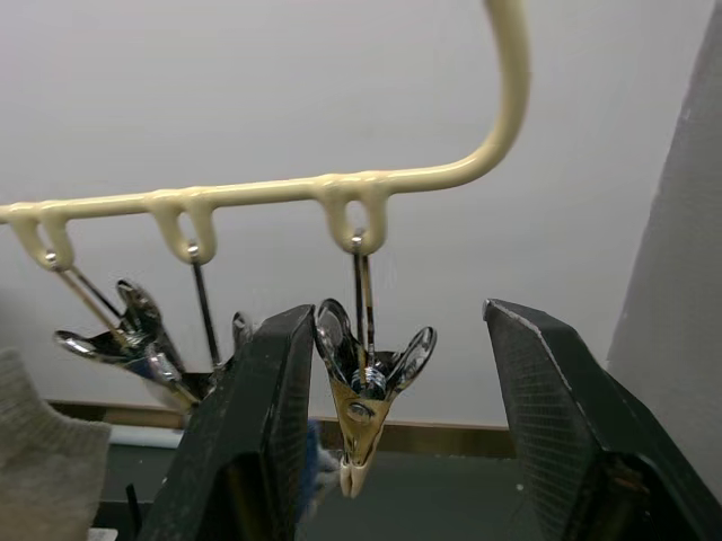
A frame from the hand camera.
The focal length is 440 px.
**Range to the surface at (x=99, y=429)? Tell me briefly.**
That's 221 millimeters.

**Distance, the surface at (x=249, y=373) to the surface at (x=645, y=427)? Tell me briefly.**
It's about 61 millimeters.

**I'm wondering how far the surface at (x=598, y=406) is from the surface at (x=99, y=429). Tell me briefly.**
I'd say 237 millimeters.

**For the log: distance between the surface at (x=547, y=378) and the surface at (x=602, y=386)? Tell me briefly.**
Roughly 9 millimeters in a straight line.

